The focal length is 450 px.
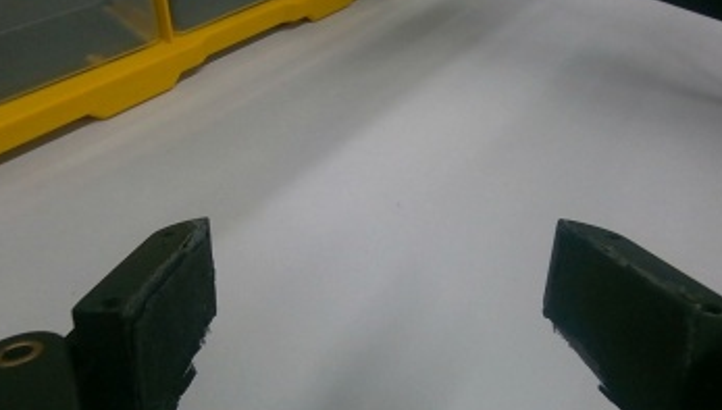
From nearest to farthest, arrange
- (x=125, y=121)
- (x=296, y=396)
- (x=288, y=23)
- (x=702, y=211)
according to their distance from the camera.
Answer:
1. (x=296, y=396)
2. (x=125, y=121)
3. (x=702, y=211)
4. (x=288, y=23)

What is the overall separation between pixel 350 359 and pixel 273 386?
0.035 meters

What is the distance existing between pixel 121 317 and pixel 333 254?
0.171 m

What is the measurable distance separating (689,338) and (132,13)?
0.969ft

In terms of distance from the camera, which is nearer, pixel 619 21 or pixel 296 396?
pixel 296 396

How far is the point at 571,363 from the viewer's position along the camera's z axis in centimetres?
21.1

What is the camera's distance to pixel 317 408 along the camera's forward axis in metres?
0.178

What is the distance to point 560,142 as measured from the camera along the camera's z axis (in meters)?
0.322

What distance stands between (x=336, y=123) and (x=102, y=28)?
0.145 m

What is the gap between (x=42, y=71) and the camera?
23.6 cm

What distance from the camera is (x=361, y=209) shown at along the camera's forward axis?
252 millimetres

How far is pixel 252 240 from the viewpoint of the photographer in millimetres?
227

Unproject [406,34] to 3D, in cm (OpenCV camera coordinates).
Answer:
(3.8, -14.5, 38.9)

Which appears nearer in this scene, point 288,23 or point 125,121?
point 125,121

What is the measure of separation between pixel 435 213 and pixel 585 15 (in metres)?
0.342

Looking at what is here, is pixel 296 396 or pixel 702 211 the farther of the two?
pixel 702 211

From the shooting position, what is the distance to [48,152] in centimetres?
24.3

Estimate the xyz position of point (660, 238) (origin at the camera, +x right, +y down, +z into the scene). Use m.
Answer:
(0.178, 0.020, 0.274)

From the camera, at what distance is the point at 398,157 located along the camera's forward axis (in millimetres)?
285

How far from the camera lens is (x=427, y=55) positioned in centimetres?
37.2

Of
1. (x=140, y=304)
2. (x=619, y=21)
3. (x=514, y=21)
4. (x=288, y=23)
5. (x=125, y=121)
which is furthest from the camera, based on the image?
(x=619, y=21)

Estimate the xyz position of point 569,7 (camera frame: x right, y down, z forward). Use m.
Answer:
(0.213, -0.203, 0.477)

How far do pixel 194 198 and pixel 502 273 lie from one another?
0.168 metres
